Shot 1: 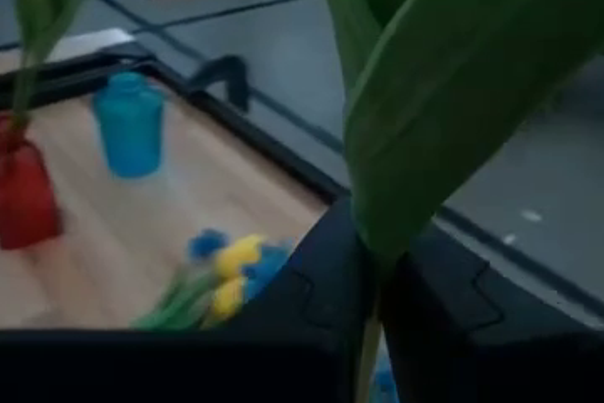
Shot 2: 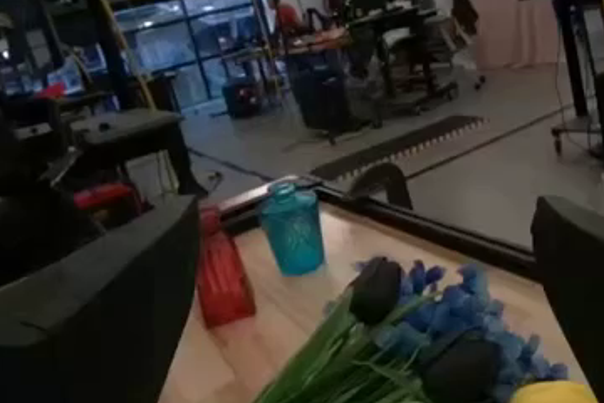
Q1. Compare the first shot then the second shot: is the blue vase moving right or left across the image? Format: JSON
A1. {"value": "right"}

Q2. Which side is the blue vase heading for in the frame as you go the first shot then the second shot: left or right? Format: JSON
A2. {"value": "right"}

